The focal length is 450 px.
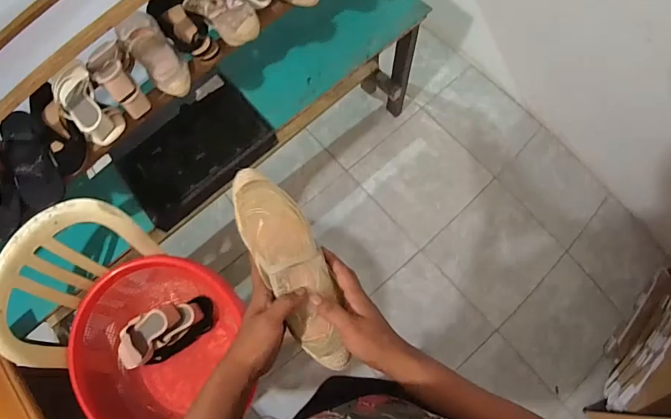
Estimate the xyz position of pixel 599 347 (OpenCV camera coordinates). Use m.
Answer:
(0.964, 0.532, 1.376)

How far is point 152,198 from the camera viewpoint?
1262 millimetres

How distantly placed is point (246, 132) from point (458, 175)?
900 mm

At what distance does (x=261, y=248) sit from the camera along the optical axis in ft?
1.762

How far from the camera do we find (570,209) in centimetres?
154.2

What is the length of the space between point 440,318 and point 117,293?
1.008 metres

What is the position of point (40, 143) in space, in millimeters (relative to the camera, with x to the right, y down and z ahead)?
(-623, -123, 794)

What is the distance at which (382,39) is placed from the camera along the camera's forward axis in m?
1.117

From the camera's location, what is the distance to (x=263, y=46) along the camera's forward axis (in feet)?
3.703

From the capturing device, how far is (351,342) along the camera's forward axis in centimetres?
50.5

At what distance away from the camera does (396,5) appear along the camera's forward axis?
3.738 feet

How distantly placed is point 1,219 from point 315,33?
0.900 meters

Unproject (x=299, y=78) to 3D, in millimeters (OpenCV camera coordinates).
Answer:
(-87, -326, 1085)

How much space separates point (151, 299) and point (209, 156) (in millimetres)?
420

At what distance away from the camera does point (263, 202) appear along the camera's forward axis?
566 millimetres

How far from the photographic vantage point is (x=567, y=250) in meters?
1.519

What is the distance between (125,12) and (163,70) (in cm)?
17.6
